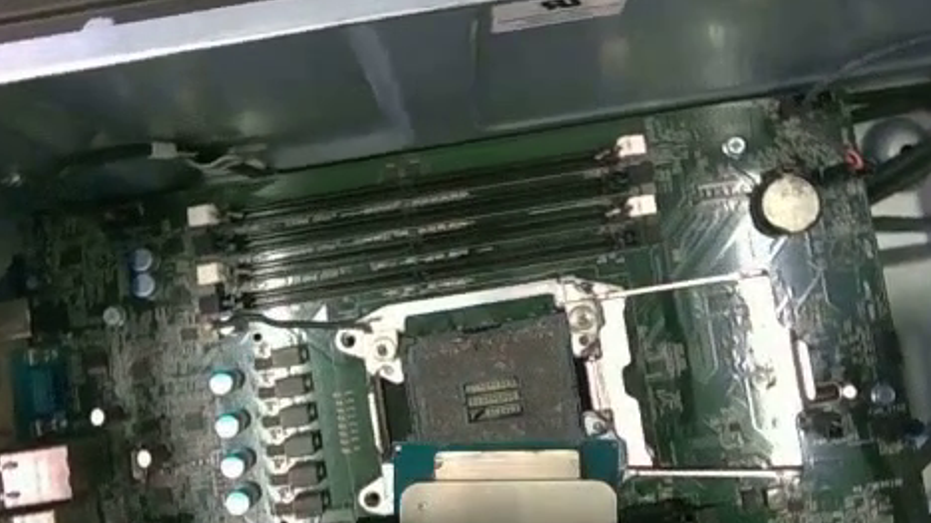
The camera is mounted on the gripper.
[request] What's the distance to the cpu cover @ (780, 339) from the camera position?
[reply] 27.6 cm
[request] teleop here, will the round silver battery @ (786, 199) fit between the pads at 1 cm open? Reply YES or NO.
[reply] NO
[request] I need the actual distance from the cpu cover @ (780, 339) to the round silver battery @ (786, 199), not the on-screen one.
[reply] 4.9 cm
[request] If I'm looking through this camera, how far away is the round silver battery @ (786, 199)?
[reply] 27.4 cm
